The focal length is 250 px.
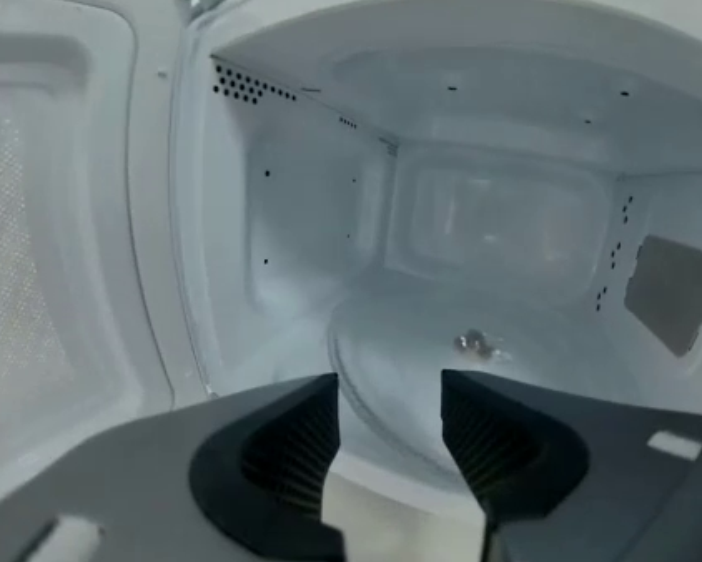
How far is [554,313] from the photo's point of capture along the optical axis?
0.241 m

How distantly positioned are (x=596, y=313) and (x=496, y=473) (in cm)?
26.9

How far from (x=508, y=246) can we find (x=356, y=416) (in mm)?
259

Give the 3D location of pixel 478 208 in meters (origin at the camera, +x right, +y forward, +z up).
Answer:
(0.155, 0.274, 0.089)

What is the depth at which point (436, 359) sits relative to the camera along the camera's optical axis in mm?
184

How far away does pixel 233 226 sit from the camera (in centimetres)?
13.2

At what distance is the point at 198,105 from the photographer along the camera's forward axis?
92 millimetres

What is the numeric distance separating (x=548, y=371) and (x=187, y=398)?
0.847 ft

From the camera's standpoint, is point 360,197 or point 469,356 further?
point 360,197

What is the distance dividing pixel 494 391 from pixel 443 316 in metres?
0.183

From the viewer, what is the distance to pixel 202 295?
0.129 metres

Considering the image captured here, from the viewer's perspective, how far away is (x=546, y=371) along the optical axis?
0.165 meters

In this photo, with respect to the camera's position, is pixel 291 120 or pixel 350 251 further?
pixel 350 251

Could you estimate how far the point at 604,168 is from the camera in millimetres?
167

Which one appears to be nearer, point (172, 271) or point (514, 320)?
point (172, 271)

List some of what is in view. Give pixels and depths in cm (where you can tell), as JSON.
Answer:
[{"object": "clear glass turntable plate", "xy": [398, 341]}, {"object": "small hub", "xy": [474, 345], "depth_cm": 20.0}]

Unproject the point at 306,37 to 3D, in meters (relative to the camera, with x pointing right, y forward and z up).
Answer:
(-0.021, 0.071, 0.090)

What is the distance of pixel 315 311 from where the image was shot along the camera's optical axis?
22.4 centimetres
